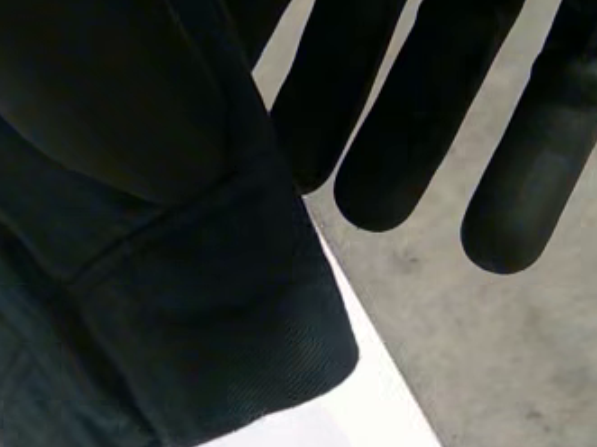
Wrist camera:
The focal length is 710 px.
**between the spot at pixel (291, 442) and the spot at pixel (567, 402) which is further from camera**
The spot at pixel (567, 402).

**Which is further into the scene, the spot at pixel (390, 426) or the spot at pixel (516, 211)?**
The spot at pixel (390, 426).

**Give the depth of the spot at pixel (365, 282) relative to the camera. Give it in metres.**
0.797 meters.

**Based on this photo, what's the distance between the spot at pixel (291, 442) and the spot at pixel (430, 336), in metres?**
0.261 meters.

**Between the spot at pixel (412, 312) and the spot at pixel (365, 282), how far is it, in metres?**
0.063 meters.

**Checking: how far is the spot at pixel (412, 312) from my camera right now, in metres?**
0.773 meters.

**The spot at pixel (516, 211) from the spot at pixel (390, 426), distance, in metres?**
0.609 meters.

**How far away does the spot at pixel (430, 336) sit from the point where this was shot, in metres?**
0.764 meters.

